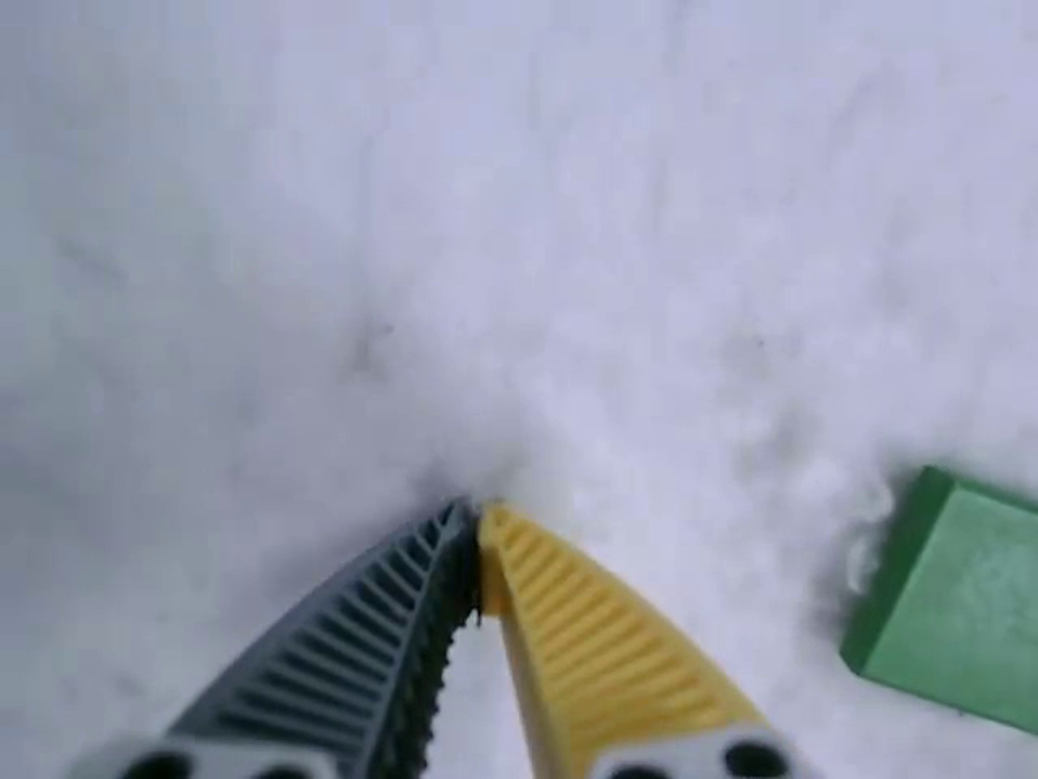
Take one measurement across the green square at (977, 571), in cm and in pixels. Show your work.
Real size ≈ 3.5 cm
Edge pixels: (934, 702), (1004, 492)
Size in the image = √((1004 - 934)² + (702 - 492)²) = 221 px
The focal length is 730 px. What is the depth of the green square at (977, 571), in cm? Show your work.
Depth = focal length · real size / size in the image = 730 · 3.5 / 221 = 11.6 cm
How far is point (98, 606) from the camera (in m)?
0.129
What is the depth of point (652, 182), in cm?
11.1
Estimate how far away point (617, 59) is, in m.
0.108
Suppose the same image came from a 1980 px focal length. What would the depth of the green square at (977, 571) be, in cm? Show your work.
Depth = focal length · real size / size in the image = 1980 · 3.5 / 221 = 31.4 cm
